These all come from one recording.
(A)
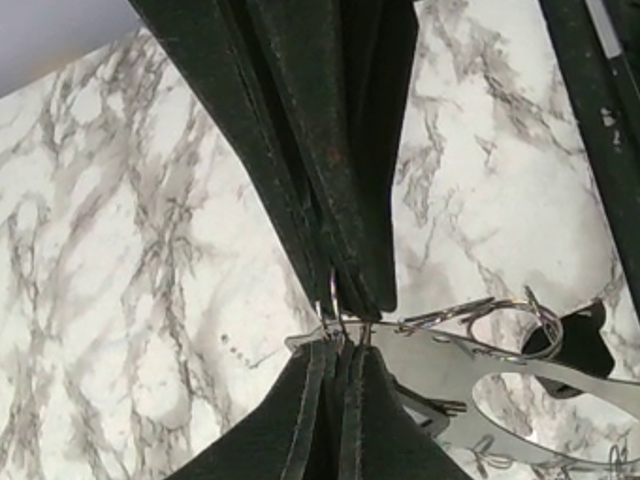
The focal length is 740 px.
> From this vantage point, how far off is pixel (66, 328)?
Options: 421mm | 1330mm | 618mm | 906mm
618mm
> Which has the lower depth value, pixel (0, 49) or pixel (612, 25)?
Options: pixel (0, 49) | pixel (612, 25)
pixel (612, 25)
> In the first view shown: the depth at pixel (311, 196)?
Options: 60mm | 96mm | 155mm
155mm
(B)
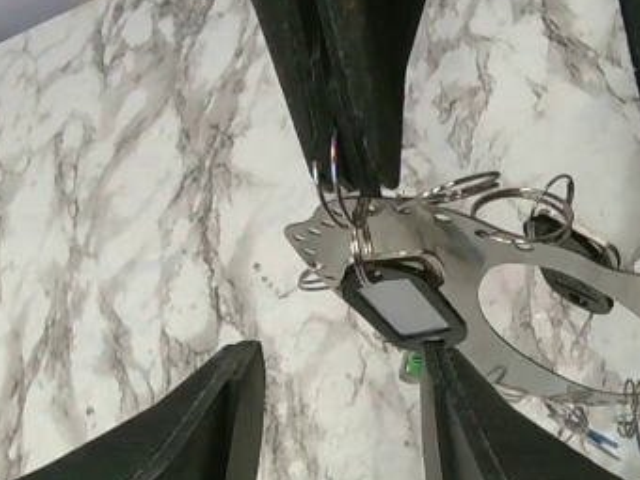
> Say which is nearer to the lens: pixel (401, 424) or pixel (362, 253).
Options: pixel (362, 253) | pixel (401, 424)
pixel (362, 253)
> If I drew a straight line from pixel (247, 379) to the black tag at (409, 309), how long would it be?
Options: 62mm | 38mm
62mm
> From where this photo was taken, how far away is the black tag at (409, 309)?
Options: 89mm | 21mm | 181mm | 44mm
181mm
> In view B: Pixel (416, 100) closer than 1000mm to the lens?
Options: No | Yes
Yes
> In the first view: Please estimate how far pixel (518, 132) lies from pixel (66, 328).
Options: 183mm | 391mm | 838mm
391mm
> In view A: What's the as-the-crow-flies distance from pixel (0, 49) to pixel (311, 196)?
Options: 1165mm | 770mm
770mm
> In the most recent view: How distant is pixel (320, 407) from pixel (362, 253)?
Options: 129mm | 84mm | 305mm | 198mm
305mm
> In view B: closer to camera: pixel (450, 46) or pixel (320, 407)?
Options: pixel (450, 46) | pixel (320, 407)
pixel (320, 407)
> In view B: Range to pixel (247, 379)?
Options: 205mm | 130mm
130mm
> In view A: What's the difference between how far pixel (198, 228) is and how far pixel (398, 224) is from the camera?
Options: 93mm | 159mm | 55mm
93mm
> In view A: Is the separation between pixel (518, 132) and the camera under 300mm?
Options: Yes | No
No
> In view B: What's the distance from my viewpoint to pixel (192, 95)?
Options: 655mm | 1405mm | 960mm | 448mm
655mm
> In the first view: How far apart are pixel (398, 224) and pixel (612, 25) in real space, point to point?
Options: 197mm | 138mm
197mm
